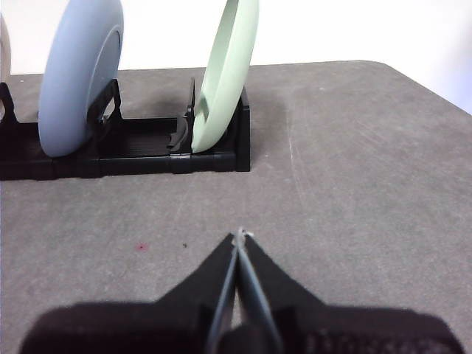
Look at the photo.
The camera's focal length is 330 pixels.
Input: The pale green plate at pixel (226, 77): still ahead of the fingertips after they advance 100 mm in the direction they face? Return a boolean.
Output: True
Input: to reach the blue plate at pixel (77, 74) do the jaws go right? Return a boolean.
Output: False
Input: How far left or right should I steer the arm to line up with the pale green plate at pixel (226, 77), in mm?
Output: Left 13 mm
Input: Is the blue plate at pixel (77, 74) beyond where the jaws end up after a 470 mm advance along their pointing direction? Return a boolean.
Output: False
